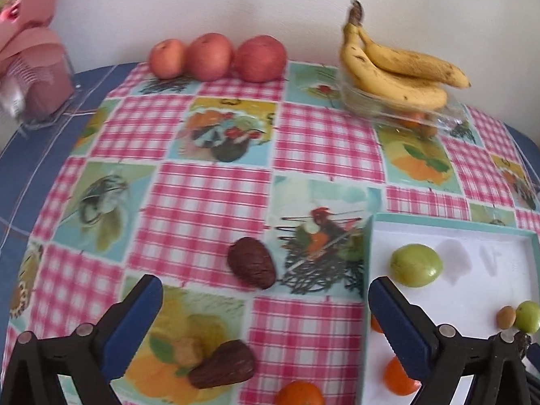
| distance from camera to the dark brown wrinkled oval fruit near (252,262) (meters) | 0.181 |
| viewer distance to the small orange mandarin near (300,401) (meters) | 0.128 |
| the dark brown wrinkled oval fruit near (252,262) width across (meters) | 0.032 |
